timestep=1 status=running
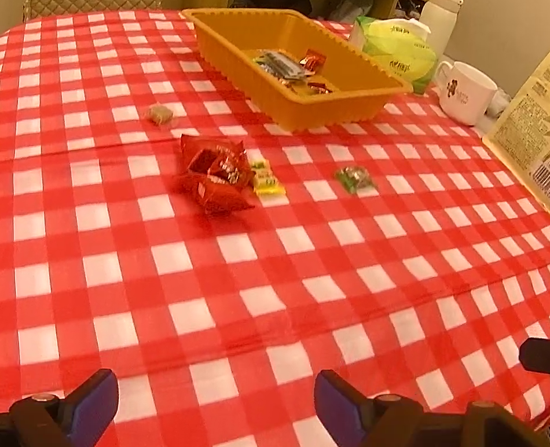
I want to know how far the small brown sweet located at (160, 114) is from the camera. Depth: 45.1 cm.
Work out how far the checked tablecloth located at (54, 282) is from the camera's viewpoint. About 28.9 cm from the camera.
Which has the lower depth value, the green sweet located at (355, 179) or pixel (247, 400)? Pixel (247, 400).
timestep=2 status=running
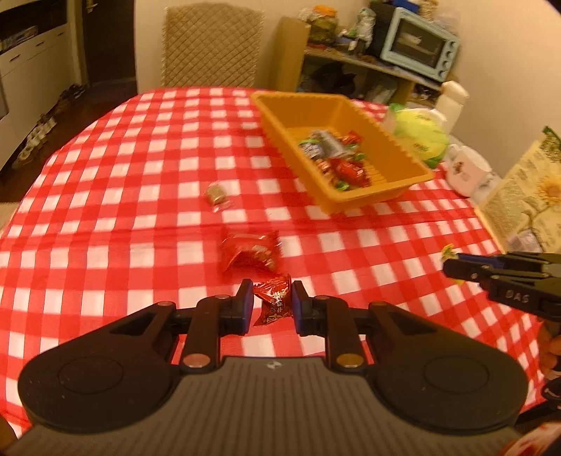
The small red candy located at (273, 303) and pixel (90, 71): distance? Somewhere around 342.6 cm.
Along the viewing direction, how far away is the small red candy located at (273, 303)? Somewhere near 13.8 cm.
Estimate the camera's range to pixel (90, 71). That's 210.6 cm.
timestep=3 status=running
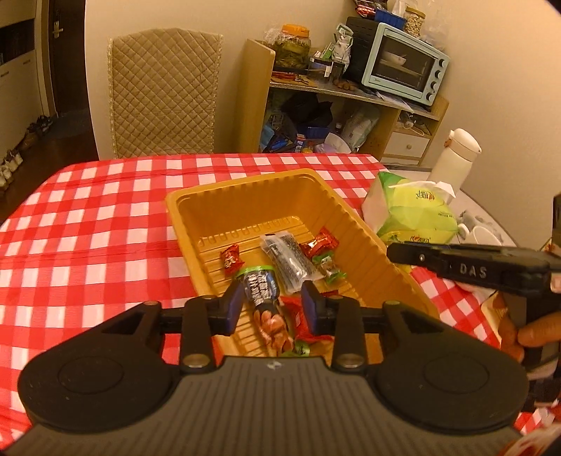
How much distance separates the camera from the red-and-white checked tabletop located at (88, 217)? Looks like 31.7 cm.
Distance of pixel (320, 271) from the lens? That's 31.7 cm.
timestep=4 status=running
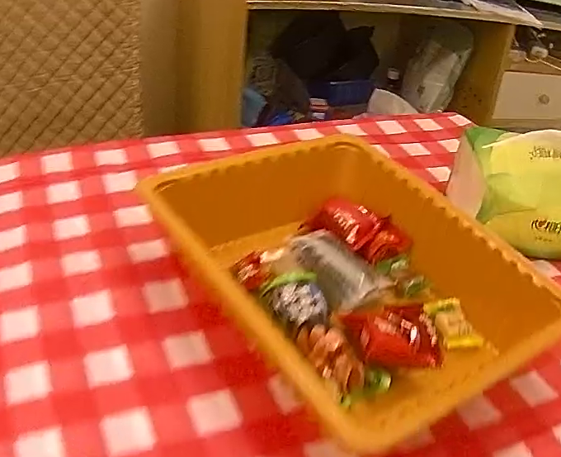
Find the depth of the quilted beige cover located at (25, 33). 104.4 cm.
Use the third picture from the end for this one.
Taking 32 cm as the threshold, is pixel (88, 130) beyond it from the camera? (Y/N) Y
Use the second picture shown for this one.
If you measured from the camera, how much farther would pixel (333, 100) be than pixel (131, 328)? That's about 40.9 cm.
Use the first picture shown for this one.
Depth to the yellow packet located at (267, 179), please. The yellow packet located at (267, 179) sits about 41.2 cm away.
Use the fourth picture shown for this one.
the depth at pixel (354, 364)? It's 38.6 cm away.
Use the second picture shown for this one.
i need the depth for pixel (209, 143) I'd estimate 41.1 cm.
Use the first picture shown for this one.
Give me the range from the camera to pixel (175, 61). Maybe 57.3 cm.
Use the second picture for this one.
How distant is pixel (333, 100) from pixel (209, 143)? Somewhere around 26.9 cm.
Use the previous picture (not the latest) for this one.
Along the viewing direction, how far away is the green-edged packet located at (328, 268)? Somewhere near 31.7 cm.
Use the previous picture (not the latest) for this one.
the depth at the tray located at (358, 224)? I'd say 31.4 cm.
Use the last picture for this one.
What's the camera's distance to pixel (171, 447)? 34.3 cm or so.
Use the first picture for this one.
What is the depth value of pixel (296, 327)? Around 31.3 cm.
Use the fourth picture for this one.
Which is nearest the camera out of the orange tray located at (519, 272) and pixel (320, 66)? The orange tray located at (519, 272) is the nearer one.
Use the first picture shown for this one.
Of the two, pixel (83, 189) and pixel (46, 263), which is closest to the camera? Pixel (46, 263).
